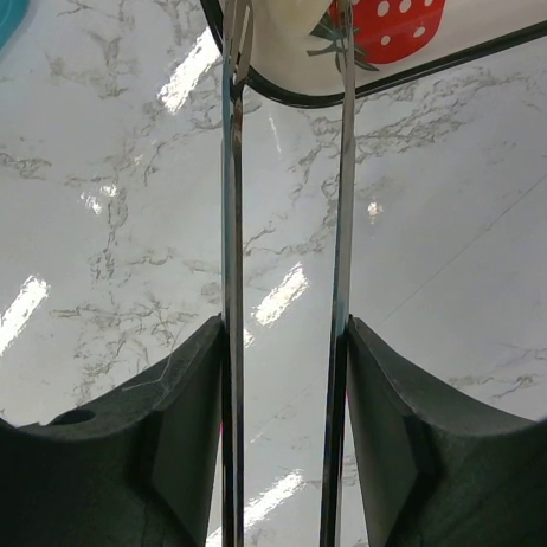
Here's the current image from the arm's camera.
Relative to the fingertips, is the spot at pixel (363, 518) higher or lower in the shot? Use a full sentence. The spot at pixel (363, 518) is lower in the shot.
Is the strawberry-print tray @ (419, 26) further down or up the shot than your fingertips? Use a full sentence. In the shot, the strawberry-print tray @ (419, 26) appears further up.
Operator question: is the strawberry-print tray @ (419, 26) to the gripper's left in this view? Nope.
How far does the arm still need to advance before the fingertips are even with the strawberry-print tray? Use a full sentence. Projected onto the approach axis, the distance from the fingertips to the strawberry-print tray comes to 0.123 metres.
